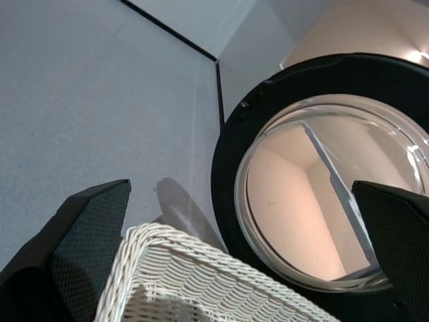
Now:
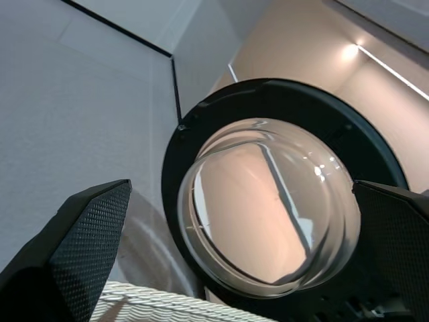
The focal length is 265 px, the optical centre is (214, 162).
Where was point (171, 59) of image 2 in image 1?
[216, 63]
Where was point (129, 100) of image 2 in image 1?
[174, 96]
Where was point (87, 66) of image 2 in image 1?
[139, 60]
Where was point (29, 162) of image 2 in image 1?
[80, 138]
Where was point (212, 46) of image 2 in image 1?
[262, 49]
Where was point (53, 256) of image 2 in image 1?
on the gripper
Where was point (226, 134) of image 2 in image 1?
[294, 110]
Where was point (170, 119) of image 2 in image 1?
[212, 117]
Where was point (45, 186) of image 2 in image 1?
[92, 162]
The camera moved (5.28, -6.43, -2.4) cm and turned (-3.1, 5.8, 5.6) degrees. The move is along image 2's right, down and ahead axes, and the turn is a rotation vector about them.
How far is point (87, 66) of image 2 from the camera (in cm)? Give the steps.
In image 1: (139, 60)
Lens distortion: small
With the camera's turn undone = (139, 60) rotated by (3.1, -5.8, -5.6) degrees = (96, 49)
Disparity in y = 49 - 66 = -17 px
Pixels from centre = 49 - 162 = -113 px
Depth = (focal length · move down - pixels from centre · move ahead) / disparity = (265 · (-6.43) - (-113) · (-2.4)) / (-17) = (-1703.95 - 271.2) / (-17) = -1975.15 / (-17) = 116.2 cm
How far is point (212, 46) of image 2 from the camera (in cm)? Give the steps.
In image 1: (262, 49)
Lens distortion: small
With the camera's turn undone = (262, 49) rotated by (3.1, -5.8, -5.6) degrees = (224, 30)
Disparity in y = 30 - 46 = -16 px
Pixels from centre = 30 - 162 = -132 px
Depth = (focal length · move down - pixels from centre · move ahead) / disparity = (265 · (-6.43) - (-132) · (-2.4)) / (-16) = (-1703.95 - 316.8) / (-16) = -2020.75 / (-16) = 126.3 cm
